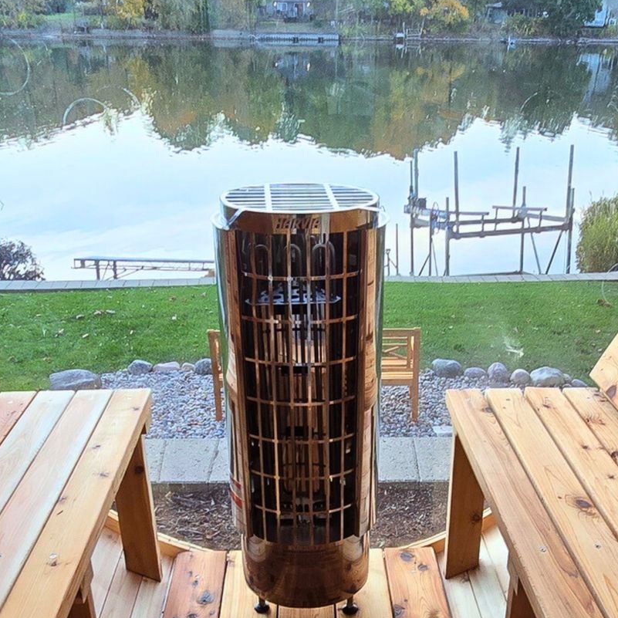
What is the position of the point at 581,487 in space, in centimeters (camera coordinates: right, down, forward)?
(72, 47, 191)

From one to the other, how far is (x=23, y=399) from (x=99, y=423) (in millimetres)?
345

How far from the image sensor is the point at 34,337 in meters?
2.65

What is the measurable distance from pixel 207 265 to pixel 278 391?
743 millimetres

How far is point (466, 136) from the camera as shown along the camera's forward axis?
2.49 metres

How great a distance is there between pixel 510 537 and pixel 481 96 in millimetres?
1450

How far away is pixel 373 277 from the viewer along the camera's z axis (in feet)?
6.33

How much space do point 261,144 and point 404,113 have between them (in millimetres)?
497

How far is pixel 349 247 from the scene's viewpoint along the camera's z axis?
186 cm

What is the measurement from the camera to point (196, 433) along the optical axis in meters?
2.78

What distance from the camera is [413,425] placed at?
270 cm

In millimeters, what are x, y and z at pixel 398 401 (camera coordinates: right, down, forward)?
(331, 340, 2703)

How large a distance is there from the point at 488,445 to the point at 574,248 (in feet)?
2.73

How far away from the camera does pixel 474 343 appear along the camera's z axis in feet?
8.85

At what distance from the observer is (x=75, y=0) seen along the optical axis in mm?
2396

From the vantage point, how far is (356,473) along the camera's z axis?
6.96 feet

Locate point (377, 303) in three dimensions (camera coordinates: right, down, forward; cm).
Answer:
(19, -1, 198)

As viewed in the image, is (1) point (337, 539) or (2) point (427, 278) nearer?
(1) point (337, 539)

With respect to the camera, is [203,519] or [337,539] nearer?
[337,539]

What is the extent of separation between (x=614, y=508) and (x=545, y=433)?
0.38m

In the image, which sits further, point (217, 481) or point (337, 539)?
point (217, 481)
